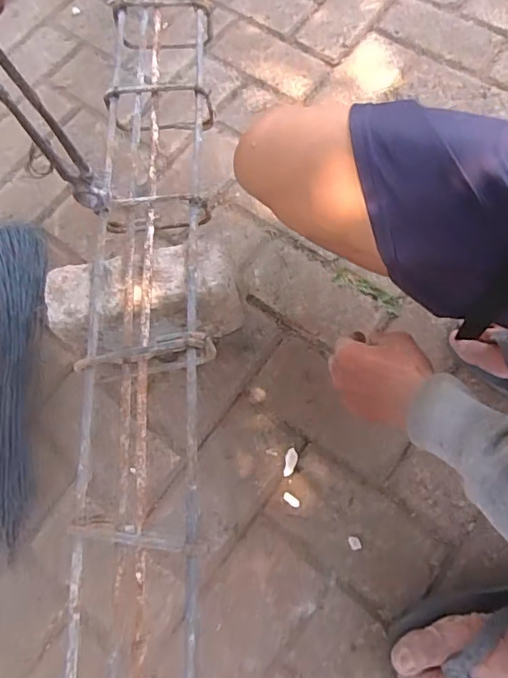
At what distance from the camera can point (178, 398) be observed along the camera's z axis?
2.374ft

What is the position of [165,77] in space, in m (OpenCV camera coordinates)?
(-0.146, -0.440, 0.840)

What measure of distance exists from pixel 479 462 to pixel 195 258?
350 millimetres

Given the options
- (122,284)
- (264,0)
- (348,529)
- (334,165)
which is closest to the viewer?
(334,165)

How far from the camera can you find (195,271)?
59.0 cm

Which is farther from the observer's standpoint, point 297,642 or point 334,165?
point 297,642

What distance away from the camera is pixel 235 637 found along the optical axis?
65.5cm

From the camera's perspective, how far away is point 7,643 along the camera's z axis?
67.1 cm

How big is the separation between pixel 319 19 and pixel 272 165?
50.2 centimetres

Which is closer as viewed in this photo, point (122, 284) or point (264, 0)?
point (122, 284)

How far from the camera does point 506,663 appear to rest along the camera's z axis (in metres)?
0.548

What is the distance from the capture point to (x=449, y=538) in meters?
0.652

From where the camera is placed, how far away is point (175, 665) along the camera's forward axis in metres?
0.633

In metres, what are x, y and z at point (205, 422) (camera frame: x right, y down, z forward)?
(-0.060, 0.097, 0.712)

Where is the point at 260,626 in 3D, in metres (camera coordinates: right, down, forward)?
(0.008, 0.309, 0.655)

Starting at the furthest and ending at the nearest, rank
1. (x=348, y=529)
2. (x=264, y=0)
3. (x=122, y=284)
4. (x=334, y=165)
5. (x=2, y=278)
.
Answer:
(x=264, y=0) → (x=2, y=278) → (x=348, y=529) → (x=122, y=284) → (x=334, y=165)

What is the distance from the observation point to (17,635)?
0.673 m

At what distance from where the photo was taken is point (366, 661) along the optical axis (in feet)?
2.072

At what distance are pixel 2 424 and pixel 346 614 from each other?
46.4 centimetres

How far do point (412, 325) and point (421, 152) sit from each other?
0.927ft

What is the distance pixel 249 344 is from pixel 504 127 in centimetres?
40.5

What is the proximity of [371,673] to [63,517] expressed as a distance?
0.387 meters
